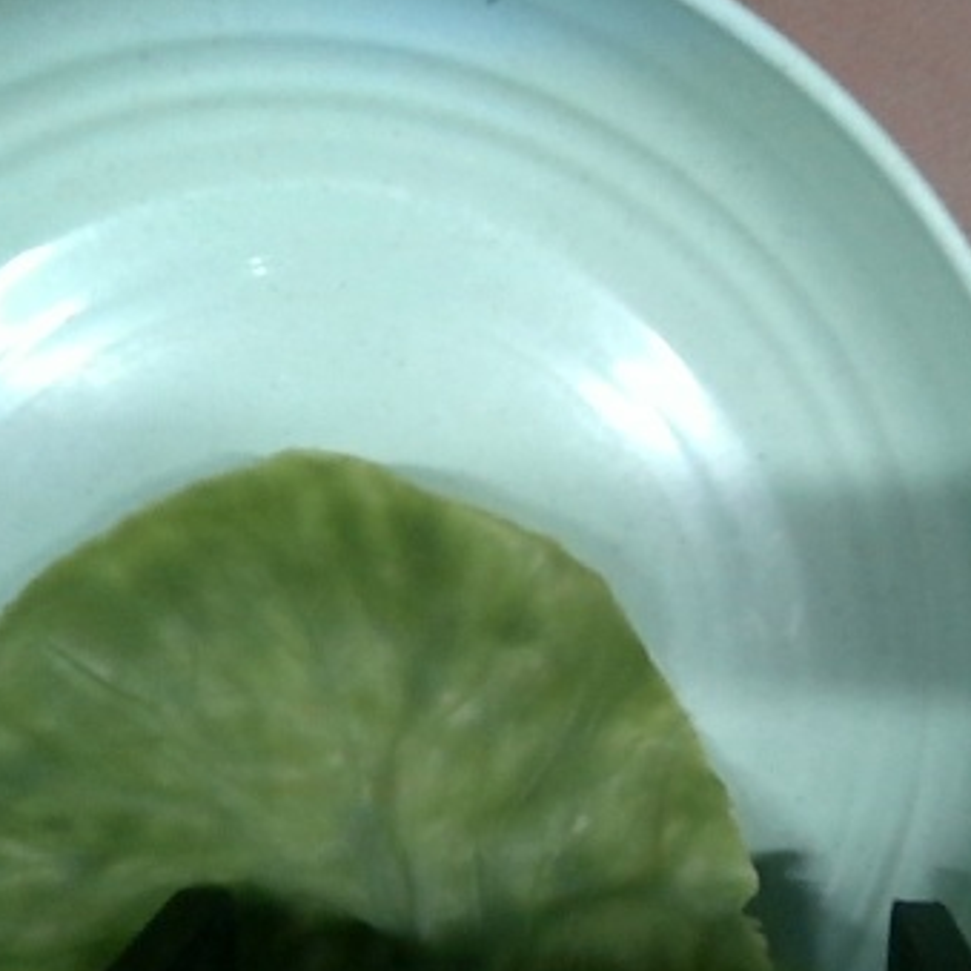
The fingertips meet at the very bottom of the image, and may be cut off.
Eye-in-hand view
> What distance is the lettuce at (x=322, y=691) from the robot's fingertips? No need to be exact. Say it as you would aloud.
six centimetres
